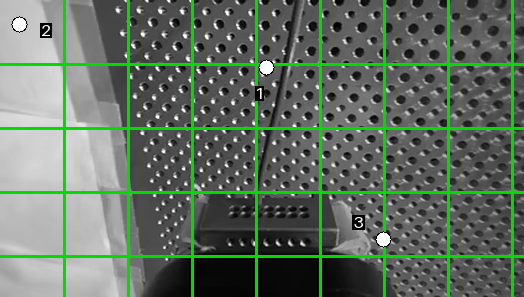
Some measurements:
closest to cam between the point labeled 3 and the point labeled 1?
the point labeled 1
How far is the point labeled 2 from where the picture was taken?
~354 mm
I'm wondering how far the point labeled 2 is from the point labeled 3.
~427 mm
